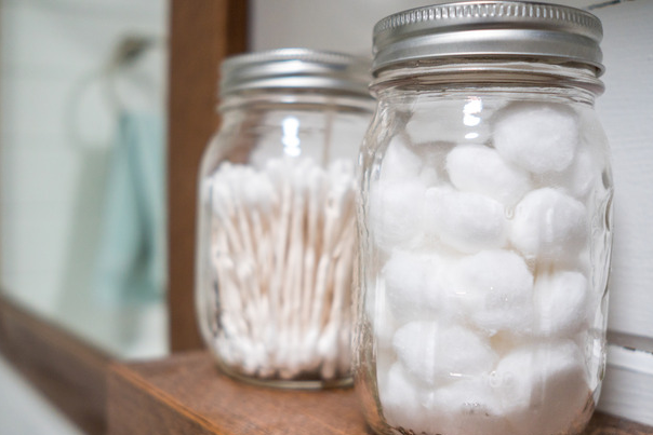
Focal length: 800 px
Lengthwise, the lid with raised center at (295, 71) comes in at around 0.061 m.
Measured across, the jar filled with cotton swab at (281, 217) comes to 0.065 m.
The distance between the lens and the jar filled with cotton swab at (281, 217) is 0.327 m.
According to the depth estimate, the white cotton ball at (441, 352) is 0.248 m from the camera.
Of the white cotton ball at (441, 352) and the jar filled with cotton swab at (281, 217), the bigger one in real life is the jar filled with cotton swab.
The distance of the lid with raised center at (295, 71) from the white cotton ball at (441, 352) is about 0.139 m.
